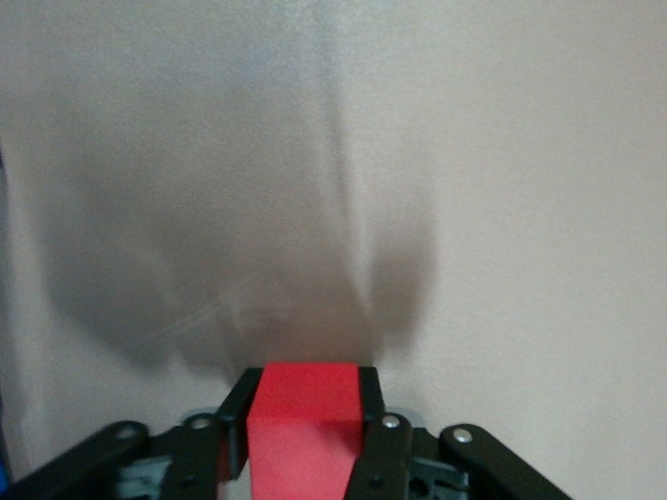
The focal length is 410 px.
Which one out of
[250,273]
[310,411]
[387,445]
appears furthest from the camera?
[250,273]

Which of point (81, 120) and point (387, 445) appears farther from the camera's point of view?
point (81, 120)

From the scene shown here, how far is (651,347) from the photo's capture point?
159mm

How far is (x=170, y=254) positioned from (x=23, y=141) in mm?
61

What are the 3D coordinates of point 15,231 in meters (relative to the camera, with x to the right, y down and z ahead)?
(-0.113, -0.008, 0.141)

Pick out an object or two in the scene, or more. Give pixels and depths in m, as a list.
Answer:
- red cube (302,436): 0.122 m

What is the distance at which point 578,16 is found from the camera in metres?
0.132

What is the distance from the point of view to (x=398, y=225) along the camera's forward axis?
143 millimetres

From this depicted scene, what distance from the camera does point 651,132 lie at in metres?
0.140

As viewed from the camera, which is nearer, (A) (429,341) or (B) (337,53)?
(B) (337,53)

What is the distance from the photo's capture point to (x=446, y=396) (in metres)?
0.160

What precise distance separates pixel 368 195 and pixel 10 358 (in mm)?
148

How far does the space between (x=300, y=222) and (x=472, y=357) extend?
0.084 m

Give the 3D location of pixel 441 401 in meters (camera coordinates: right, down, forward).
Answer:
(0.042, 0.059, 0.160)

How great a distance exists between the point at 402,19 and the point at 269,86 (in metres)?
0.049

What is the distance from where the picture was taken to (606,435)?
170mm

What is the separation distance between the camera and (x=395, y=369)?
0.514 ft

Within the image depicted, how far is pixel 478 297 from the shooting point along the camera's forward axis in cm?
15.1
